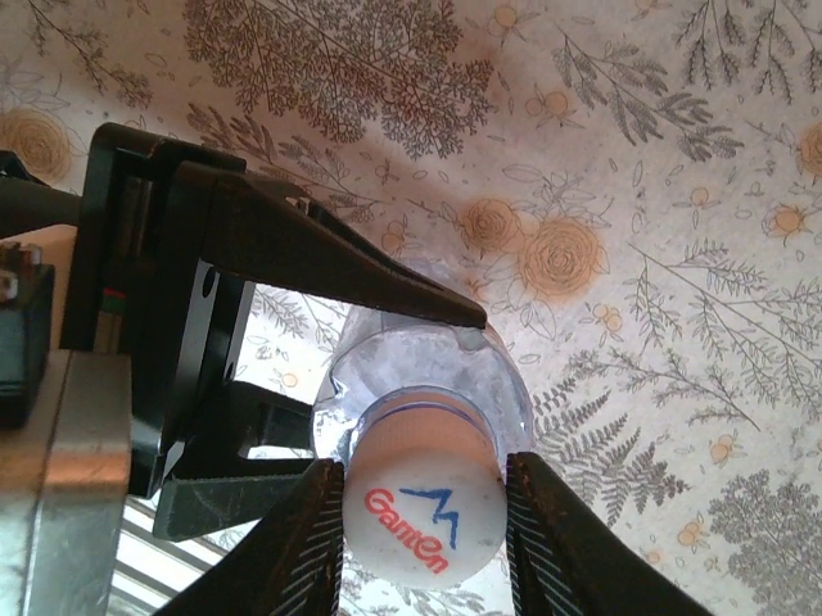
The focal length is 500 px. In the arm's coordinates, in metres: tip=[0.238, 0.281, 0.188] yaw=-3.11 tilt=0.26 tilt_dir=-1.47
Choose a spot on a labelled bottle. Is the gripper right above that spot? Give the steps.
Labelled bottle: pixel (424, 403)
Where the gripper would land: (423, 479)
Error right in the image: about 0.000 m
Error up in the image: about 0.013 m
Image right, in the arm's axes = (cos(yaw), sin(yaw)) = (cos(-3.11), sin(-3.11)) = (-1.000, -0.032)
Image up, in the arm's axes = (-sin(yaw), cos(yaw)) = (0.032, -1.000)
Move = error right * image right + error up * image up = 0.000 * (-1.000, -0.032) + 0.013 * (0.032, -1.000) = (0.000, -0.013) m
Goal = tip + move = (0.238, 0.281) + (0.000, -0.013) = (0.238, 0.268) m
Length of the move = sqrt(0.000^2 + (-0.013)^2) = 0.013 m
Lined up (within 0.02 m)? 0.013 < 0.02, so yes
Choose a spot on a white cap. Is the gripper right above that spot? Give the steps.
White cap: pixel (424, 499)
Where the gripper would land: (423, 479)
Error right in the image: about 0.000 m
Error up in the image: about 0.001 m
Image right, in the arm's axes = (cos(yaw), sin(yaw)) = (cos(-3.11), sin(-3.11)) = (-1.000, -0.032)
Image up, in the arm's axes = (-sin(yaw), cos(yaw)) = (0.032, -1.000)
Move = error right * image right + error up * image up = 0.000 * (-1.000, -0.032) + 0.001 * (0.032, -1.000) = (0.000, -0.001) m
Goal = tip + move = (0.238, 0.281) + (0.000, -0.001) = (0.238, 0.280) m
Length of the move = sqrt(0.000^2 + (-0.001)^2) = 0.001 m
Lined up (within 0.02 m)? 0.001 < 0.02, so yes
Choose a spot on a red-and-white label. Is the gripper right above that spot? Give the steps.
Red-and-white label: pixel (427, 548)
Where the gripper would land: (423, 479)
Error right in the image: about 0.001 m
Error up in the image: about -0.010 m
Image right, in the arm's axes = (cos(yaw), sin(yaw)) = (cos(-3.11), sin(-3.11)) = (-1.000, -0.032)
Image up, in the arm's axes = (-sin(yaw), cos(yaw)) = (0.032, -1.000)
Move = error right * image right + error up * image up = 0.001 * (-1.000, -0.032) + (-0.010) * (0.032, -1.000) = (-0.001, 0.010) m
Goal = tip + move = (0.238, 0.281) + (-0.001, 0.010) = (0.237, 0.291) m
Length of the move = sqrt((-0.001)^2 + 0.010^2) = 0.010 m
Lined up (within 0.02 m)? 0.010 < 0.02, so yes
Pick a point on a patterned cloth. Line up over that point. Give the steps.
Patterned cloth: pixel (606, 163)
Where the gripper would land: (423, 479)
Error right in the image: about 0.093 m
Error up in the image: about 0.071 m
Image right, in the arm's axes = (cos(yaw), sin(yaw)) = (cos(-3.11), sin(-3.11)) = (-1.000, -0.032)
Image up, in the arm's axes = (-sin(yaw), cos(yaw)) = (0.032, -1.000)
Move = error right * image right + error up * image up = 0.093 * (-1.000, -0.032) + 0.071 * (0.032, -1.000) = (-0.091, -0.074) m
Goal = tip + move = (0.238, 0.281) + (-0.091, -0.074) = (0.147, 0.207) m
Length of the move = sqrt((-0.091)^2 + (-0.074)^2) = 0.117 m
Already lined up (within 0.02 m)? 0.117 >= 0.02, so no
